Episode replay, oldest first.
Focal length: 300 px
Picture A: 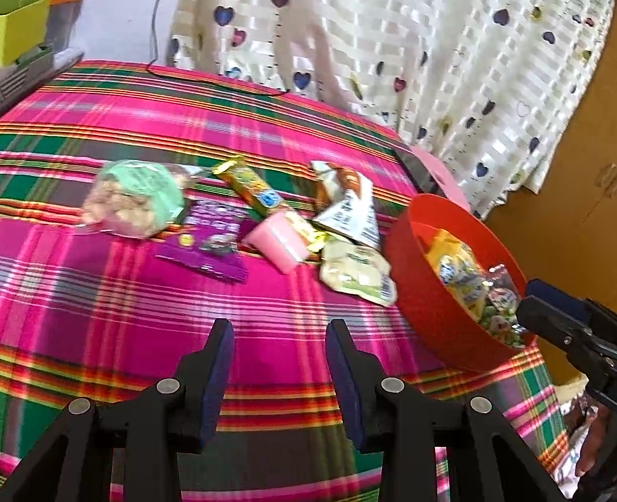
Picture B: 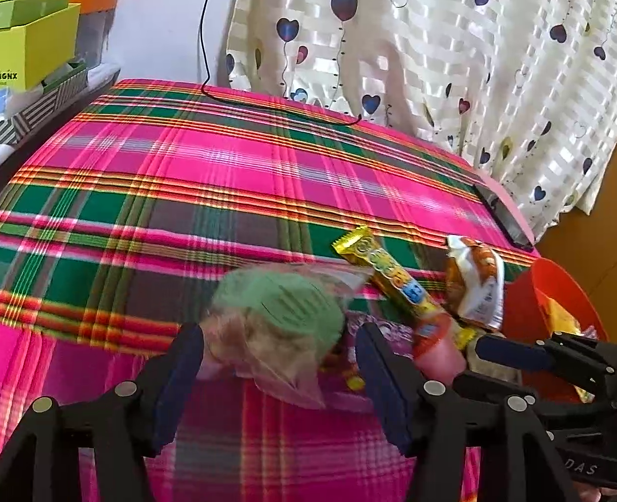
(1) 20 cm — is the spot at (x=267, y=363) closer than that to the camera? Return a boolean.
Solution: True
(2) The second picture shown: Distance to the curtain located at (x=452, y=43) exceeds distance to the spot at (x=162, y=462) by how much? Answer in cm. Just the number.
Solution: 40.2
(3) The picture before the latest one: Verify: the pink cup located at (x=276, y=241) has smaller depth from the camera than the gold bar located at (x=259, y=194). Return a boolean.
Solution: True
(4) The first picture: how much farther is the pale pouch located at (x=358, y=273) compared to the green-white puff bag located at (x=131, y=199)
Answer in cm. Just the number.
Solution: 7.7
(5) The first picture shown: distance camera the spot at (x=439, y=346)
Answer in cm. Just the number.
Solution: 24.7
